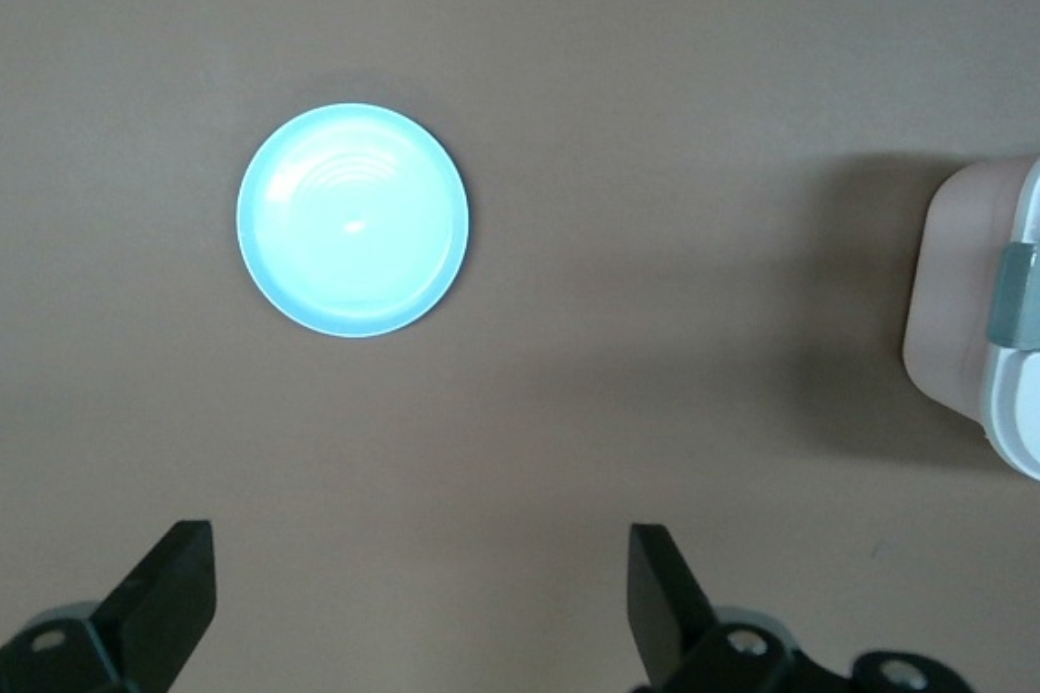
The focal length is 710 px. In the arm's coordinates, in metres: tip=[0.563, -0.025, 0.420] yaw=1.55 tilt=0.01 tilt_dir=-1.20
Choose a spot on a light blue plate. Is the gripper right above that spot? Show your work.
Light blue plate: at (353, 200)
Spot straight below the gripper: (458, 326)
Gap right in the image: about -0.083 m
Gap up in the image: about 0.105 m
Image right, in the arm's axes = (cos(yaw), sin(yaw)) = (cos(1.55), sin(1.55)) = (0.021, 1.000)
Image up, in the arm's axes = (-sin(yaw), cos(yaw)) = (-1.000, 0.021)
Move = gap right * image right + gap up * image up = -0.083 * (0.021, 1.000) + 0.105 * (-1.000, 0.021) = (-0.107, -0.081) m
New position = tip + move = (0.563, -0.025) + (-0.107, -0.081) = (0.456, -0.106) m
Distance to move = sqrt((-0.107)^2 + (-0.081)^2) = 0.134 m
Lined up (within 0.02 m)? 0.134 >= 0.02, so no
